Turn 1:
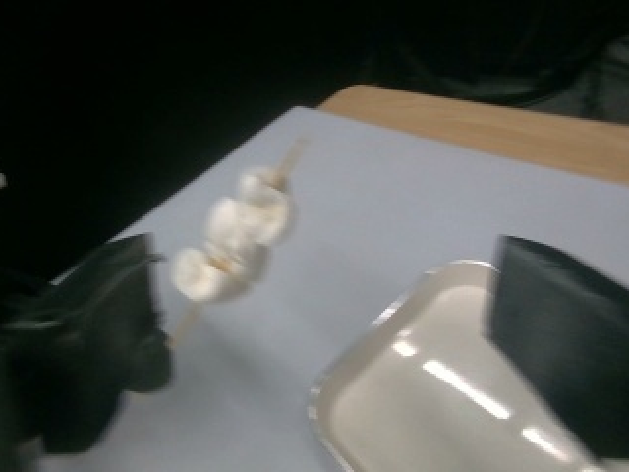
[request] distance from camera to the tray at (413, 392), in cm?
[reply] 25.1 centimetres, roughly.
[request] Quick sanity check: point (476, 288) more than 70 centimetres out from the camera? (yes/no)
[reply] No.
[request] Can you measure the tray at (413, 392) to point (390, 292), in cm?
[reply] About 7.6 centimetres apart.
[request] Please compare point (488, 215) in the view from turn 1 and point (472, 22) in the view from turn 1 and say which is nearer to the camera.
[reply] That would be point (488, 215) in the view from turn 1.
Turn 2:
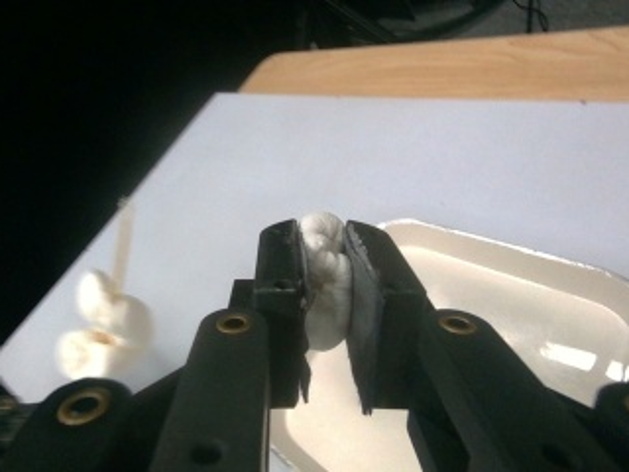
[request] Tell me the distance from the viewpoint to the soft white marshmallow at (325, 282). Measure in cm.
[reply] That's 9.5 centimetres.
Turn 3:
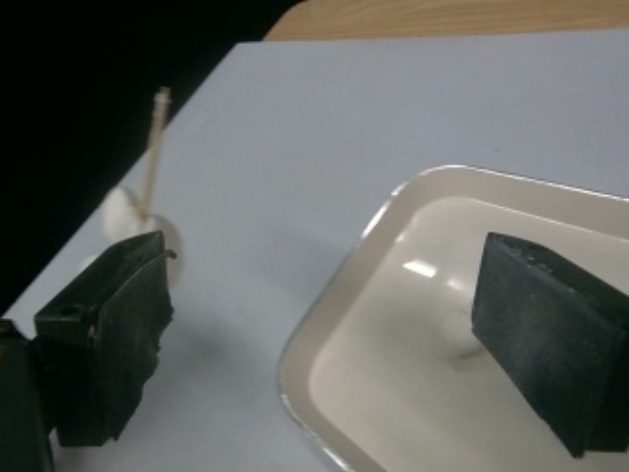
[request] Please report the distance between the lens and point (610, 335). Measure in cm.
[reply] Estimated at 6.7 centimetres.
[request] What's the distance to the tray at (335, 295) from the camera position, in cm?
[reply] Roughly 22.2 centimetres from the viewpoint.
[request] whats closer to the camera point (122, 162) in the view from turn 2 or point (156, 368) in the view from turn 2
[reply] I'd say point (156, 368) in the view from turn 2.
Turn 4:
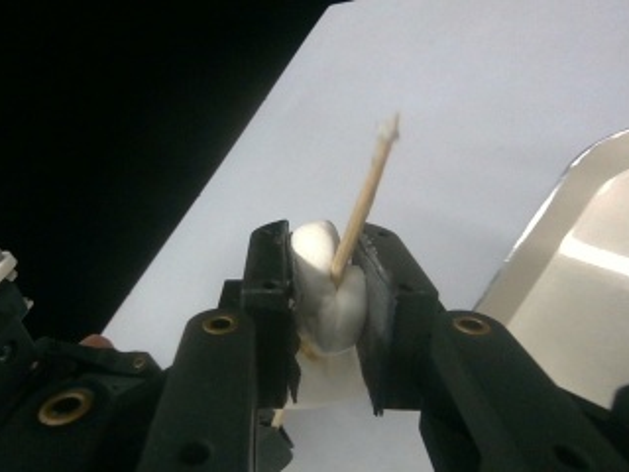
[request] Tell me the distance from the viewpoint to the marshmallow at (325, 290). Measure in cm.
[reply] The camera is 9.2 centimetres from the marshmallow at (325, 290).
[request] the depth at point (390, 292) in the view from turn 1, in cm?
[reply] It's 30.8 centimetres away.
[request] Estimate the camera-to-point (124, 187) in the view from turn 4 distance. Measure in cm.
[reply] 79.1 centimetres, roughly.
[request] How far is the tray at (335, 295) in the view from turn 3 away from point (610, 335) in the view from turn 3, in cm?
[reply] Around 15.9 centimetres.
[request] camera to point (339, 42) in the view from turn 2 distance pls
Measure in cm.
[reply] Maybe 151.0 centimetres.
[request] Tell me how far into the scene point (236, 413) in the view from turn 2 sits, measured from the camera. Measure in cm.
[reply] Approximately 5.1 centimetres.
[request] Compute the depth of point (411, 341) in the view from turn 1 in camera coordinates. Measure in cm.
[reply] Close to 27.4 centimetres.
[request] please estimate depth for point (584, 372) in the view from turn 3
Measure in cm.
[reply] It's about 7.2 centimetres away.
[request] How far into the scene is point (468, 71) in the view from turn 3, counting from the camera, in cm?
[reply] Approximately 28.8 centimetres.
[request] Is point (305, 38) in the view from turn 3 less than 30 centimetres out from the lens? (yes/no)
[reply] No.
